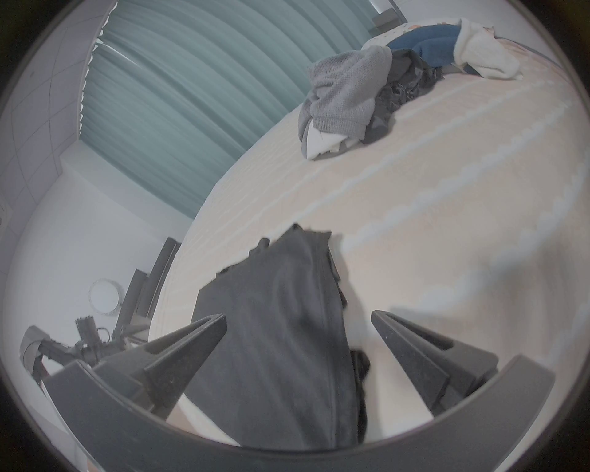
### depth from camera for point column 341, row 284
~134 mm.

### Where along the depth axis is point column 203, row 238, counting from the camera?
~581 mm.

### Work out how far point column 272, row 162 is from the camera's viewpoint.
~466 mm.

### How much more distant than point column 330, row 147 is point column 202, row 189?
~1657 mm.

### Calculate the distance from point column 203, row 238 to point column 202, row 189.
~1677 mm.

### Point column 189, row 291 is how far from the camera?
~414 mm.

